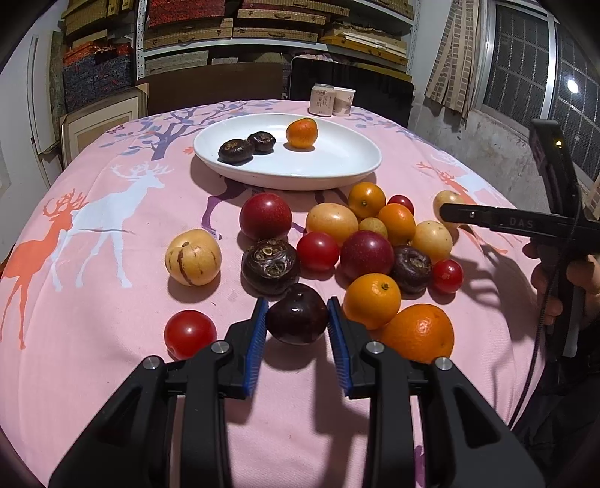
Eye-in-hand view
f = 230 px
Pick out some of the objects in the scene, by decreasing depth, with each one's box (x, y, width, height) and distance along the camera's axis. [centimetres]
1. paper cup: [333, 87, 23, 29]; 53.7 cm
2. white can: [308, 84, 28, 32]; 50.7 cm
3. white oval plate: [194, 113, 188, 78]; 32.6 cm
4. red cherry tomato: [388, 195, 26, 21]; 21.7 cm
5. red cherry tomato: [239, 193, 53, 48]; 16.5 cm
6. red cherry tomato: [296, 232, 44, 40]; 15.8 cm
7. red cherry tomato: [432, 259, 32, 35]; 15.2 cm
8. yellow striped pepino melon: [165, 229, 57, 57]; 12.9 cm
9. red cherry tomato: [164, 310, 53, 50]; 10.2 cm

